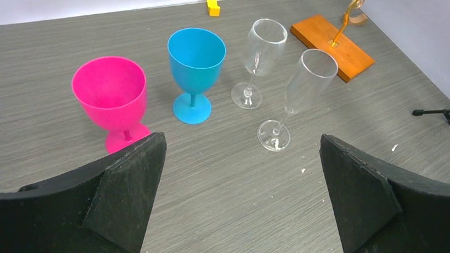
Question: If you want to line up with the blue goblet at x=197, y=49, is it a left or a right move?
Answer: Left, as far as I can tell.

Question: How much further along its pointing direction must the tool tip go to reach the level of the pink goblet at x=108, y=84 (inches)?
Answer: Approx. 7.2in.

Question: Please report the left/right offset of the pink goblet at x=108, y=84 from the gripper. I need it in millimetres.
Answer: About 193mm to the left.

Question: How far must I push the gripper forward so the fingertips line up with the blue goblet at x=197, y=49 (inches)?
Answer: 10.7in or so.

